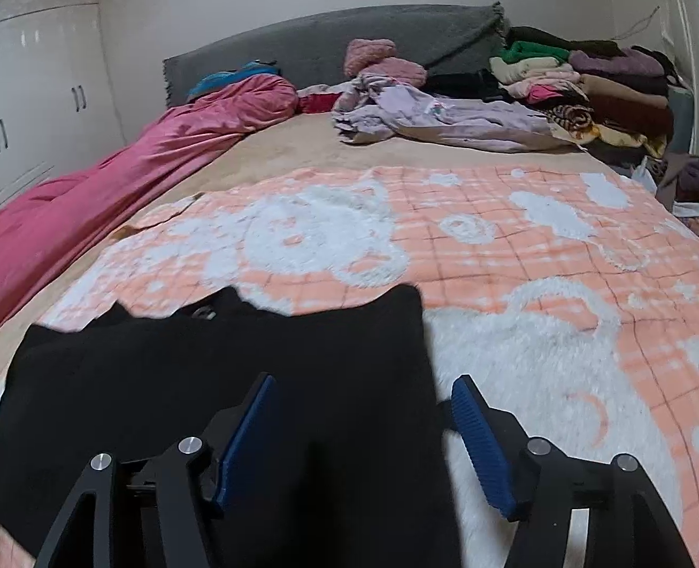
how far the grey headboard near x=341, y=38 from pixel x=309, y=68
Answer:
Between the grey headboard near x=341, y=38 and pixel x=309, y=68, the distance is 258 mm.
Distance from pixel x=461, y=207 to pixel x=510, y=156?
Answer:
The Euclidean distance from pixel x=510, y=156 to pixel x=461, y=207 measures 298 mm.
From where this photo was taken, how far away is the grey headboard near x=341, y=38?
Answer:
The grey headboard near x=341, y=38 is at a depth of 1474 mm.
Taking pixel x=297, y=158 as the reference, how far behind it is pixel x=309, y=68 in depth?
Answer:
Pixel x=309, y=68 is farther from the camera than pixel x=297, y=158 by 870 mm.
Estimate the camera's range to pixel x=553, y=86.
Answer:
The camera sees pixel x=553, y=86 at a depth of 1030 mm.
